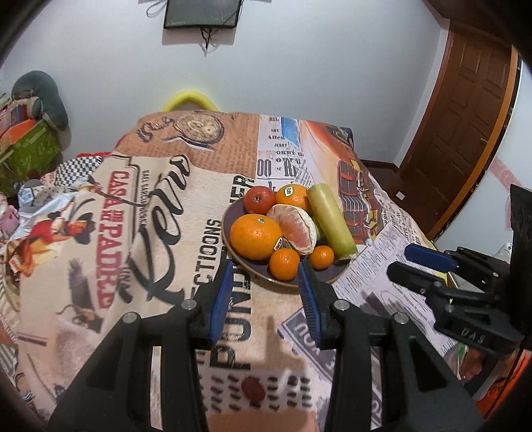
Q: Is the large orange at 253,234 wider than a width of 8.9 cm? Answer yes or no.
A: No.
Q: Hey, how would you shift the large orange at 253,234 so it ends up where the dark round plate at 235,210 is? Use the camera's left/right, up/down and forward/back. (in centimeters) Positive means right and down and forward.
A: [-3.2, -2.8, +7.7]
